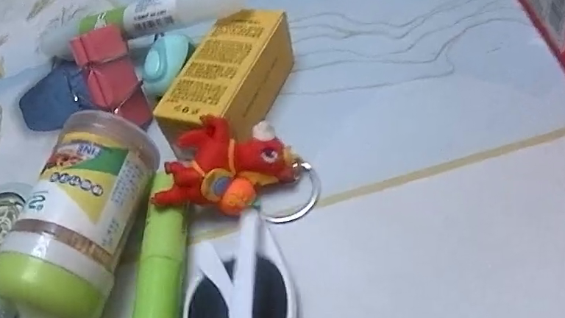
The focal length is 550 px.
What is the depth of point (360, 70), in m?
0.25
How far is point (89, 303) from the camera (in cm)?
19.0
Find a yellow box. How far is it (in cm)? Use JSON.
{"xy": [235, 75], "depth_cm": 22.4}
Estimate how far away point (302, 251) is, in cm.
21.0
